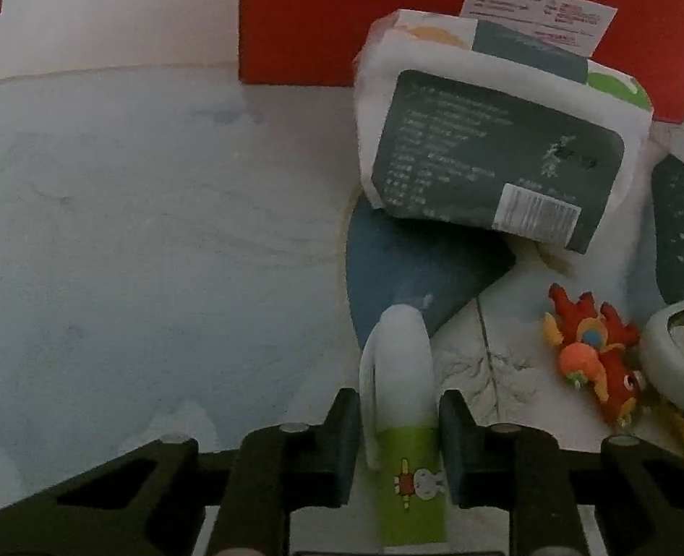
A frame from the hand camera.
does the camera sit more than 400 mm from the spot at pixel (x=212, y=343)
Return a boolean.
false

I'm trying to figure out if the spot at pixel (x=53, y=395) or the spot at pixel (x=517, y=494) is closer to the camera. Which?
the spot at pixel (x=517, y=494)

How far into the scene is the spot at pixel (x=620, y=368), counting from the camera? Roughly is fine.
179 mm

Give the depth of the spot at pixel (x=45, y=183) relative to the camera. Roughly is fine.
213 mm

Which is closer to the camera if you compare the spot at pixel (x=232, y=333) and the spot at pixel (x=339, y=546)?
the spot at pixel (x=339, y=546)

